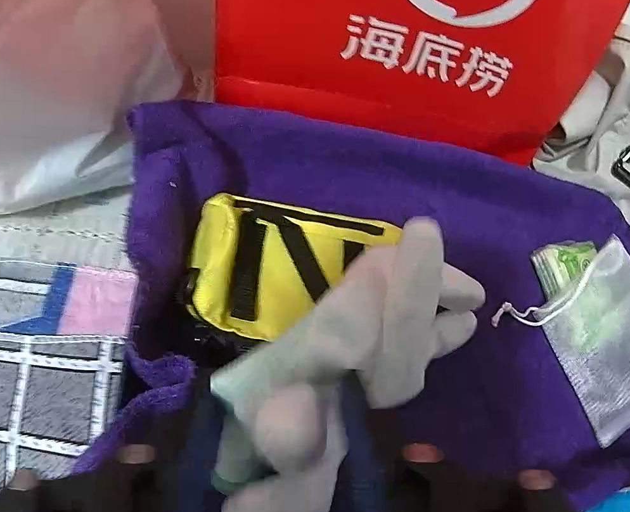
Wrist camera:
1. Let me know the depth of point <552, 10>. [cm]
14.7
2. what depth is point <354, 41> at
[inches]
6.9
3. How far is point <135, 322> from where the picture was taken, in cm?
12.6
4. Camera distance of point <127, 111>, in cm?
16.5
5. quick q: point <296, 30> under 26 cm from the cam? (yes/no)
Yes.
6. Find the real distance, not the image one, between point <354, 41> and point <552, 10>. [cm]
11.3
